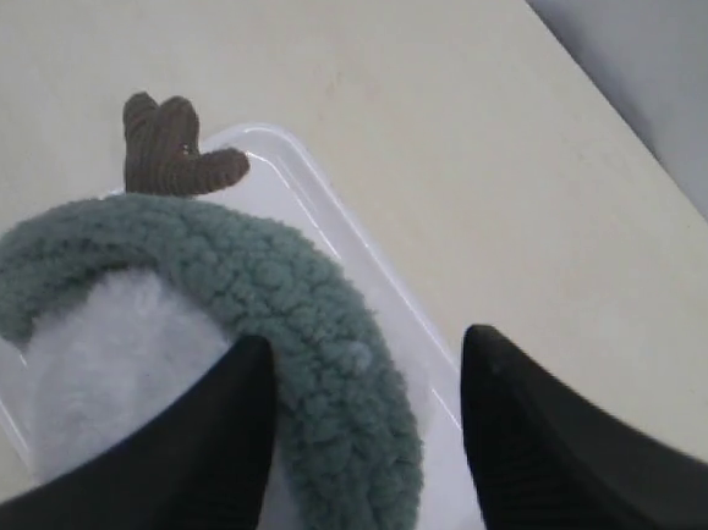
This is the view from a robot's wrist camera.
camera to the scarf seen at [322, 331] distance pls 5.0 inches.
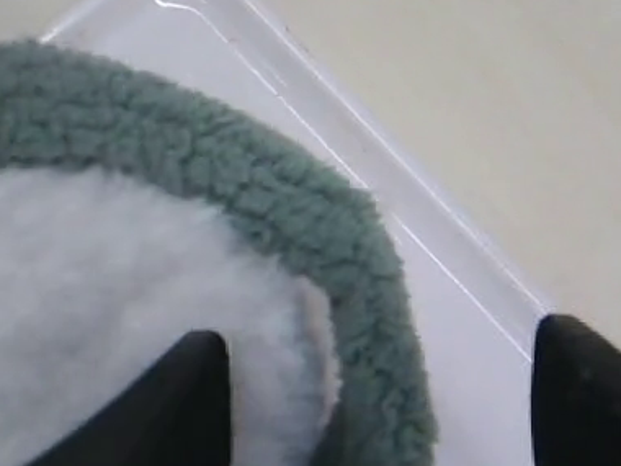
camera to the spot at [237, 90] distance pls 12.2 inches.
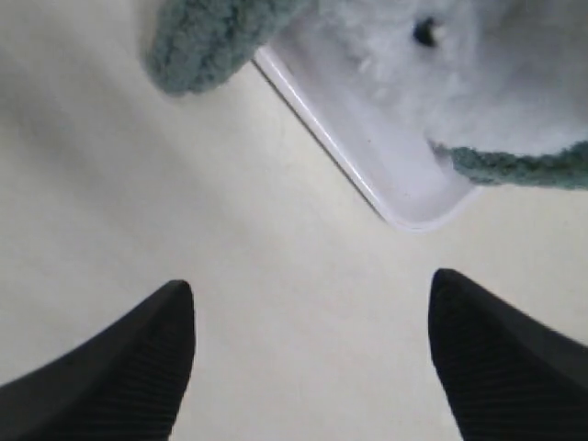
camera to the green scarf seen at [207, 41] distance pls 6.4 inches.
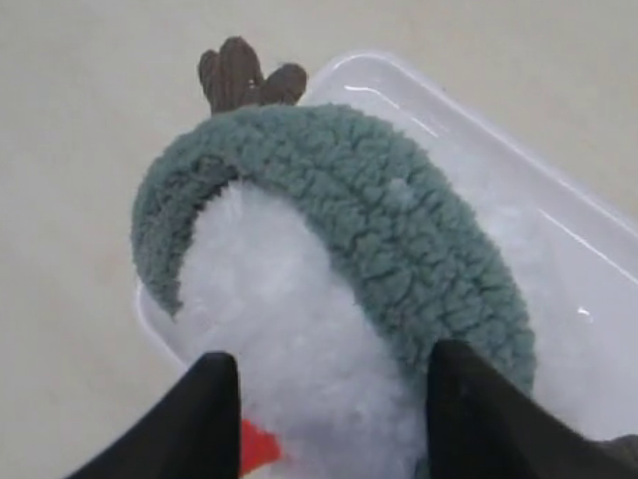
camera to the spot at [231, 227] distance pls 6.7 inches.
